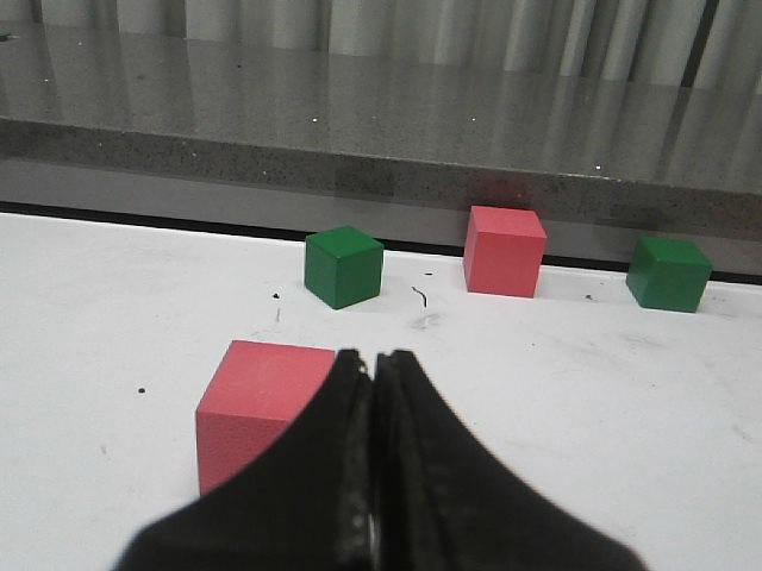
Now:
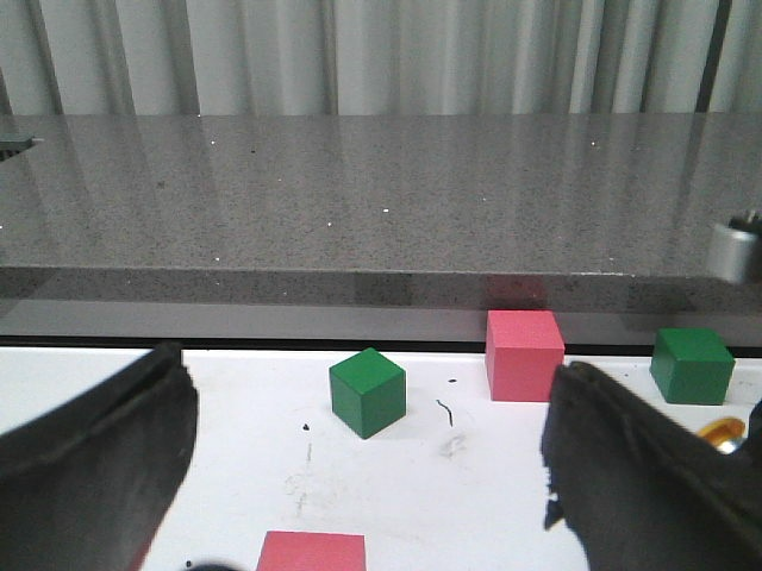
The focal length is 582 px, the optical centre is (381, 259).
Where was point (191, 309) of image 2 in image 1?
[163, 183]
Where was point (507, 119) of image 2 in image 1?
[498, 72]
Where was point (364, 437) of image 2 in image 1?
[336, 307]
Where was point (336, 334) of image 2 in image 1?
[314, 227]
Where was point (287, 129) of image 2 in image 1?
[275, 56]
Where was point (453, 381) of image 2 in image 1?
[429, 274]
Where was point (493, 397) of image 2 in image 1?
[469, 288]
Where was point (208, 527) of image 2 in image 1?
[166, 364]
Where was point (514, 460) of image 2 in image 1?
[487, 338]
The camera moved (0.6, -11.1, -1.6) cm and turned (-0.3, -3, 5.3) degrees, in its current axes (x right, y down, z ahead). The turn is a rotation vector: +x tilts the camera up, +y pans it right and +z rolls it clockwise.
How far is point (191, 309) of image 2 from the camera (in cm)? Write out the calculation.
Same point in image 1: (163, 183)
Lens distortion: small
Without the rotation = (163, 183) rotated by (0.3, 3, -5.3) degrees = (191, 200)
Parallax in y = 200 − 309 = -109 px
Pixels from centre = 200 − 259 = -59 px
Depth = (focal length × move down − pixels from centre × move ahead) ÷ parallax = (582 × (-11.1) − (-59) × (-1.6)) ÷ (-109) = (-6460.2 − 94.4) ÷ (-109) = -6554.6 ÷ (-109) = 60.1 cm
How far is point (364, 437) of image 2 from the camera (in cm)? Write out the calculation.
Same point in image 1: (336, 307)
Lens distortion: small
Without the rotation = (336, 307) rotated by (0.3, 3, -5.3) degrees = (371, 306)
Parallax in y = 306 − 437 = -131 px
Pixels from centre = 306 − 259 = 47 px
Depth = (focal length × move down − pixels from centre × move ahead) ÷ parallax = (582 × (-11.1) − 47 × (-1.6)) ÷ (-131) = (-6460.2 − (-75.2)) ÷ (-131) = -6385 ÷ (-131) = 48.7 cm
